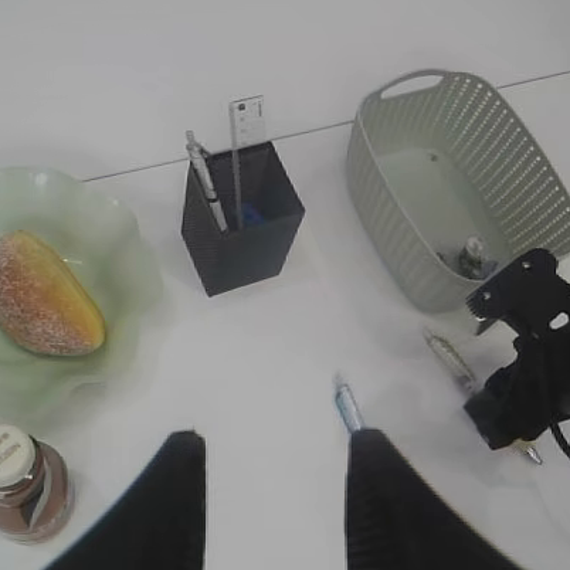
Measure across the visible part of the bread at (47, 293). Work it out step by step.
True size: about 6.6 cm
Edge pixels: (2, 327), (73, 275)
Apparent size = sqrt((73 - 2)^2 + (327 - 275)^2) = 88 px
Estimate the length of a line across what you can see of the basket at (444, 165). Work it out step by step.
True size: about 17.7 cm
Edge pixels: (365, 224), (534, 140)
Apparent size = sqrt((534 - 365)^2 + (224 - 140)^2) = 189 px
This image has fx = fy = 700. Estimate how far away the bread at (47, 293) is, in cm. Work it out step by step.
Distance = focal length * true size / apparent size = 700 * 6.6 / 88 = 52.5 cm
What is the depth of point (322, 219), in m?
0.689
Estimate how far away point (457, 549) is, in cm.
8.1
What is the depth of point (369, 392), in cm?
61.4
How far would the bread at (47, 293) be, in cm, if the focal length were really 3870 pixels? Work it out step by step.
Distance = focal length * true size / apparent size = 3870 * 6.6 / 88 = 290.2 cm
